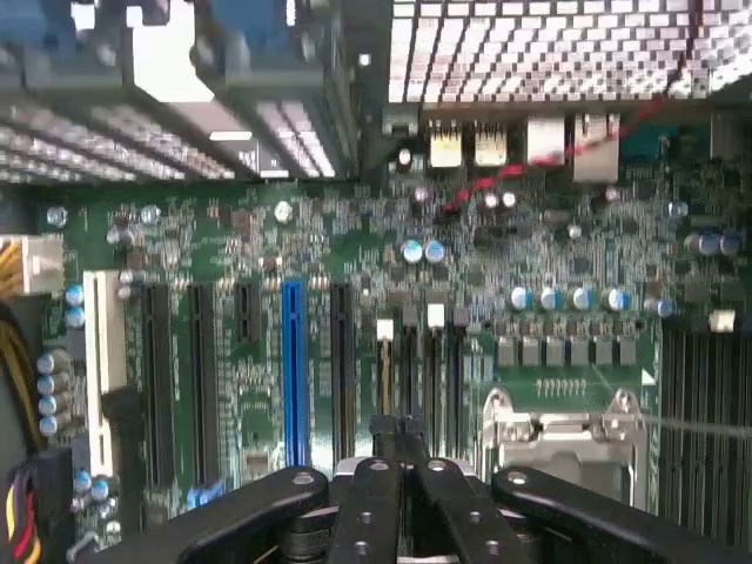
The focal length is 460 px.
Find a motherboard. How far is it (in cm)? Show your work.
Location: (273, 314)
Opposite edges: (39, 368), (659, 330)
Size in pixels = √((659 - 39)² + (368 - 330)²) = 621 px
Real size ≈ 27.2 cm
Distance = focal length × real size / size in pixels = 460 × 27.2 / 621 = 20.1 cm
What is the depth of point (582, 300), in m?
0.19
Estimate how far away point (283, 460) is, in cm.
20.8
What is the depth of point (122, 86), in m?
0.10
